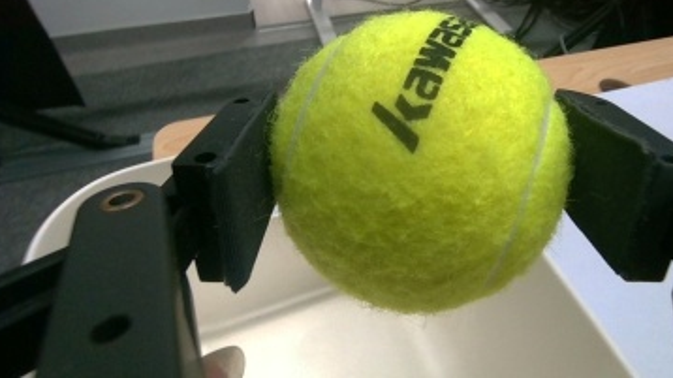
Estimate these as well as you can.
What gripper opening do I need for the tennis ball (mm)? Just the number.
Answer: 67
